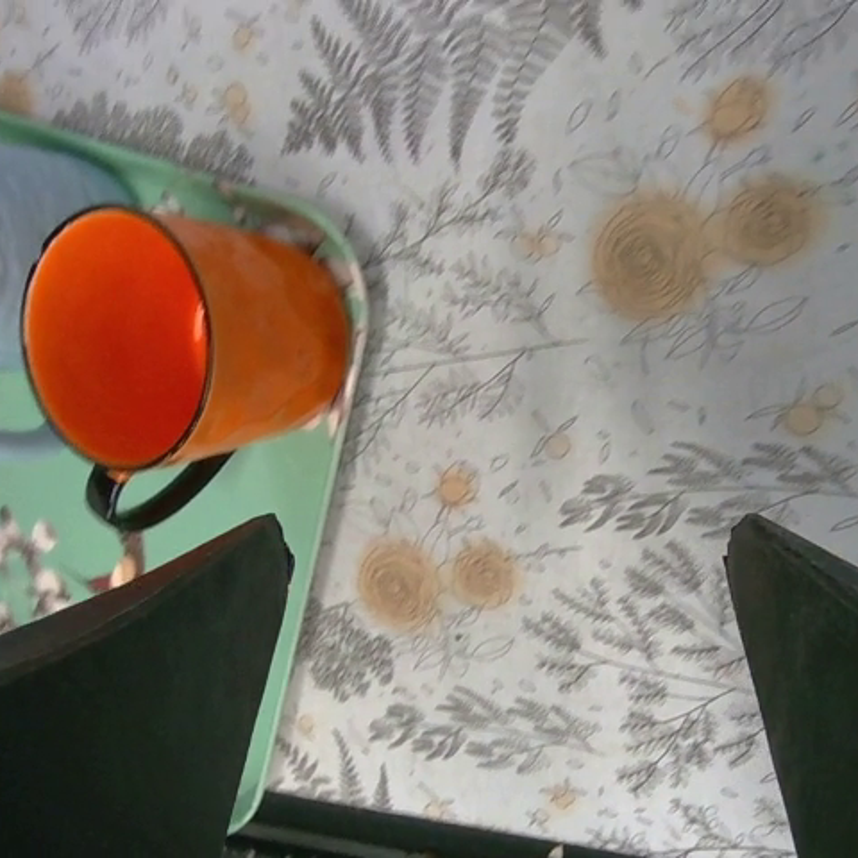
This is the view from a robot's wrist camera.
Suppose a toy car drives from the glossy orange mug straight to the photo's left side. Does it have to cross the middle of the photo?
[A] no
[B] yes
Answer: A
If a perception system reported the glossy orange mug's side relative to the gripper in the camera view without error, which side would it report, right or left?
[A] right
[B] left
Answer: B
